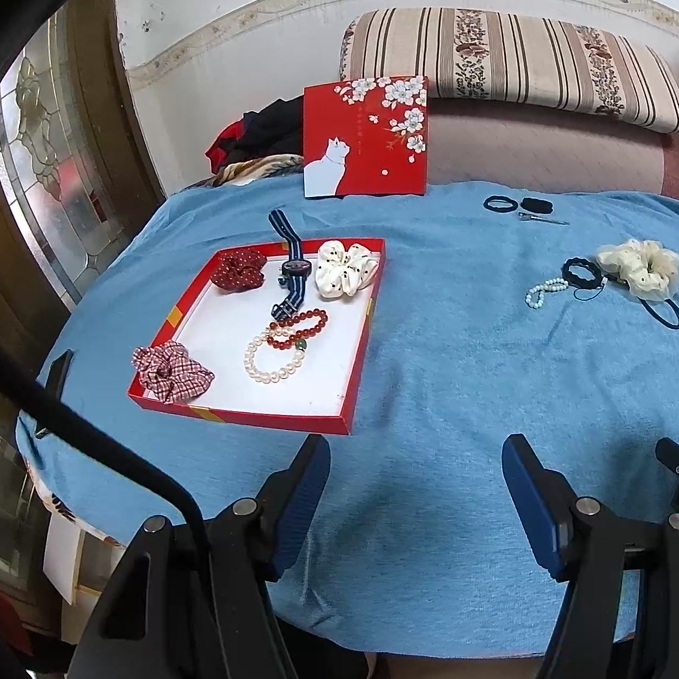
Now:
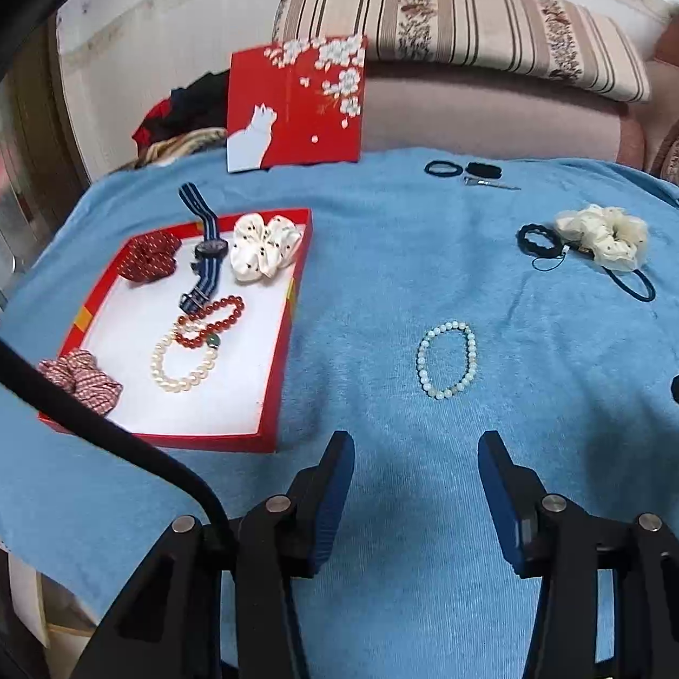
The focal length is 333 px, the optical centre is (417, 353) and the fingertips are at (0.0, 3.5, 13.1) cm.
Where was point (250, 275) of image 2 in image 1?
[333, 293]
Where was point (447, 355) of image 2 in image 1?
[494, 368]
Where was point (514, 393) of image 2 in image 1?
[547, 401]
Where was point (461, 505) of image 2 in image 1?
[496, 484]
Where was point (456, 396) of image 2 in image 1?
[499, 400]
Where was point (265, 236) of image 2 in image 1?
[345, 261]
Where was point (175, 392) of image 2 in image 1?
[265, 383]
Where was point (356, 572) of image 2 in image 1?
[397, 547]
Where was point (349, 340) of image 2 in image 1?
[416, 351]
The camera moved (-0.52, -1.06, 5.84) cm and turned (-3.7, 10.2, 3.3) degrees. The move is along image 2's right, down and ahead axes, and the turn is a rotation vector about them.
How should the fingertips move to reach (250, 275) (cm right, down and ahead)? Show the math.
In image 1: (333, 293)
Lens distortion: too large to triangulate
Depth ≈ 26.5 cm
Right of the camera ≈ -15.0 cm
Down from the camera ≈ -7.0 cm
Offset = (right, down, depth) - fingertips = (-15.0, -7.0, 26.5) - (0.0, 3.5, 13.1) = (-15.0, -10.5, 13.4) cm
Is that point where the fingertips would close? no
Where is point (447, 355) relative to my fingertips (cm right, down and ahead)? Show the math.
In image 1: (494, 368)
Lens distortion: too large to triangulate
Depth ≈ 25.2 cm
Right of the camera = (x - centre x) × depth / focal length = (447 - 417) × 25.2 / 333 = 2.3 cm
Down from the camera = (y - centre y) × depth / focal length = (355 - 353) × 25.2 / 333 = 0.2 cm
Offset = (right, down, depth) - fingertips = (2.3, 0.2, 25.2) - (0.0, 3.5, 13.1) = (2.3, -3.3, 12.1) cm
Is that point where the fingertips would close? no
